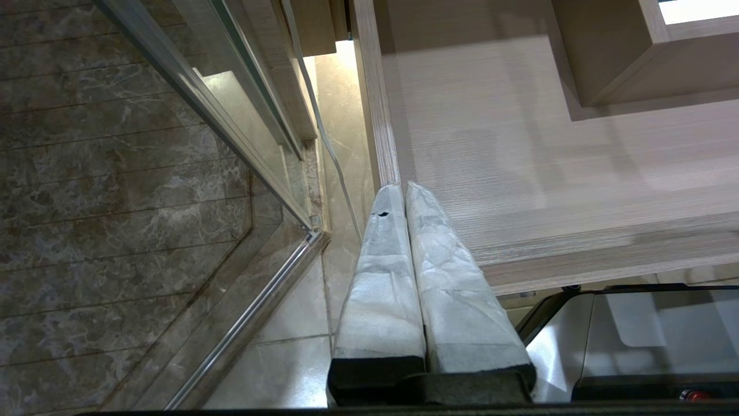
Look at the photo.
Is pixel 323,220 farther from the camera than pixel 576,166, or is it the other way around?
pixel 323,220
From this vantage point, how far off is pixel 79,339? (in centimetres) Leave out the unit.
54
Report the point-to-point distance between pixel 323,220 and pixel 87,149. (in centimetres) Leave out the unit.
41
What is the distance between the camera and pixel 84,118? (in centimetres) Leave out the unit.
64
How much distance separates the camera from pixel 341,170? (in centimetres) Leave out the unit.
65
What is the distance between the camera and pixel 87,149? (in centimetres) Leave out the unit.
63
